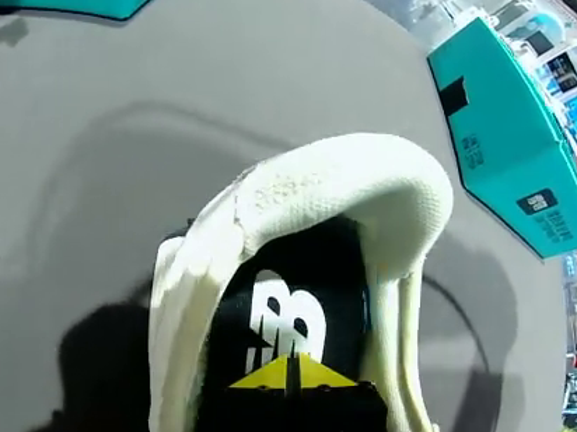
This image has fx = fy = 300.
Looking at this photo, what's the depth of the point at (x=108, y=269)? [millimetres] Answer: 128 mm.
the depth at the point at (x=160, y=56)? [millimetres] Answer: 188 mm.
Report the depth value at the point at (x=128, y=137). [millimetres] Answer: 157 mm.
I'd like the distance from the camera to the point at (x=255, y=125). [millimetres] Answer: 203 mm.
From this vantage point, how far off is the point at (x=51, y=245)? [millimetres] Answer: 117 mm.
